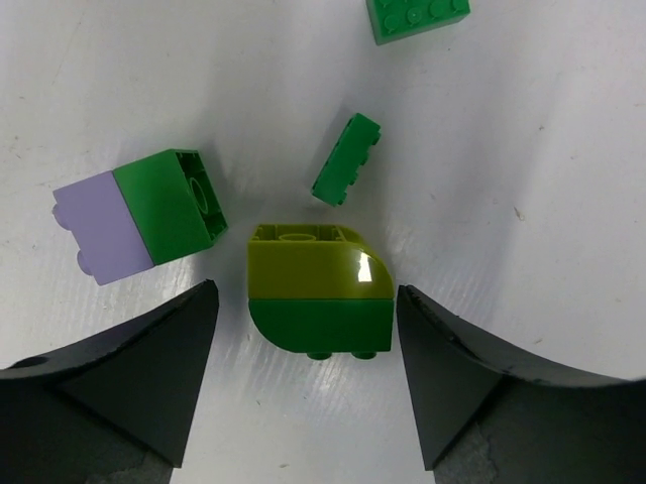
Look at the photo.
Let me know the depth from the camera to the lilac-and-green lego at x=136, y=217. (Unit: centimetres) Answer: 11.8 centimetres
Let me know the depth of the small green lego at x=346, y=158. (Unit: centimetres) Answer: 13.5 centimetres
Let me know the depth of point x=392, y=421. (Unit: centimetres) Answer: 17.5 centimetres
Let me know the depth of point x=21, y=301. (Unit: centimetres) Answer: 15.2 centimetres
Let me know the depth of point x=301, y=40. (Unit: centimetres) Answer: 13.9 centimetres
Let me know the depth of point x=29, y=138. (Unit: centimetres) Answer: 14.0 centimetres
